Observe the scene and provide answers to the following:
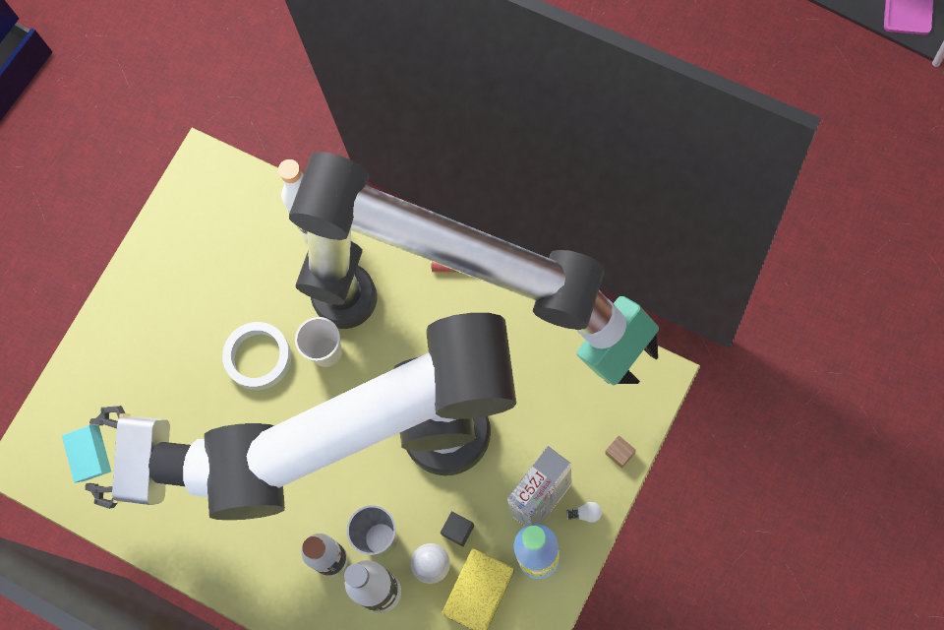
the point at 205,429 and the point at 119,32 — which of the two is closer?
the point at 205,429

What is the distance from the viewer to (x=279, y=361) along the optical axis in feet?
6.759

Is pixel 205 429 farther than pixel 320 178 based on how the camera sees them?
Yes

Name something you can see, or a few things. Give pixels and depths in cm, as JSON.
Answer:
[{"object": "sponge", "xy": [478, 591], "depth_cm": 192.9}, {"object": "box", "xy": [541, 488], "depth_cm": 182.3}]

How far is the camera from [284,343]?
206.8cm

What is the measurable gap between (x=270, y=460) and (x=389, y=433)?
0.535 ft

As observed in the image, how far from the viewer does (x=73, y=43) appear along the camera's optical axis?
326.2 centimetres

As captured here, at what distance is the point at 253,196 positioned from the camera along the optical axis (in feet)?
7.116

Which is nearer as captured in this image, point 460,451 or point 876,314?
point 460,451

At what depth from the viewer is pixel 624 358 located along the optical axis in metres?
1.880

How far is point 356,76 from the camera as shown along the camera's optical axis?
2.519 metres

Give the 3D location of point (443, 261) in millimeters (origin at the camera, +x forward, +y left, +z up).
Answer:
(1701, 35, 67)

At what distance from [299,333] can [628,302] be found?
49.9 cm

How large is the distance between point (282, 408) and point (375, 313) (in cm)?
20.2

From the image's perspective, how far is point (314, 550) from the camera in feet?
6.089

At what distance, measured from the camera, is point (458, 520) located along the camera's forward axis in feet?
6.424

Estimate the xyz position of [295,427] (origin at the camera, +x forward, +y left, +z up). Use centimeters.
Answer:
(174.0, 22.7, -14.5)

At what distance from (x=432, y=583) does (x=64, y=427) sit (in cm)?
62.4
